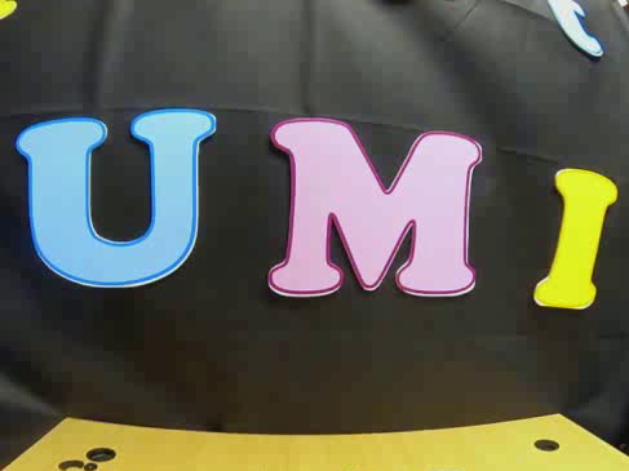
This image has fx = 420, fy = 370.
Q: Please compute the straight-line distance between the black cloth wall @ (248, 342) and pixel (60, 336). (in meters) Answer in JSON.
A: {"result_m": 0.328}
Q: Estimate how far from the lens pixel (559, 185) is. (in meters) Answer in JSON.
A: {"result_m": 0.688}
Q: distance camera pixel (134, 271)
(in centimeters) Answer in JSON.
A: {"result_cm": 58.0}
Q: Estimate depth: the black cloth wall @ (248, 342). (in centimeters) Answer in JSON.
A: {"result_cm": 63.8}
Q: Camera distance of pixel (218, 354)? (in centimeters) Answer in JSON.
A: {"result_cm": 63.1}
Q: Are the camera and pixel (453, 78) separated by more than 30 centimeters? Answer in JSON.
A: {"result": true}
